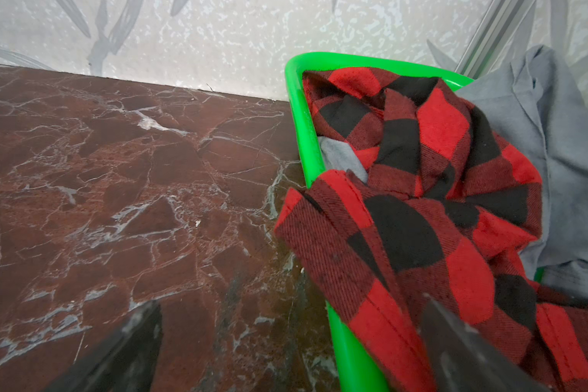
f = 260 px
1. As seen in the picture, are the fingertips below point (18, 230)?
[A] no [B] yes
[B] yes
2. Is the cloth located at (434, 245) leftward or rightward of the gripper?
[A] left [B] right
[B] right
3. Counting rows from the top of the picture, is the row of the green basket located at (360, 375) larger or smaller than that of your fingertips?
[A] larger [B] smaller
[A] larger
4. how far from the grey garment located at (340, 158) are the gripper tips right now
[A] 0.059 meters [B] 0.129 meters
[B] 0.129 meters
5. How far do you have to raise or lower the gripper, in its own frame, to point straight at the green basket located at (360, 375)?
0.015 meters down
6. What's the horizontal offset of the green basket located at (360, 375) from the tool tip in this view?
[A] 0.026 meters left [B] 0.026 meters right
[B] 0.026 meters right
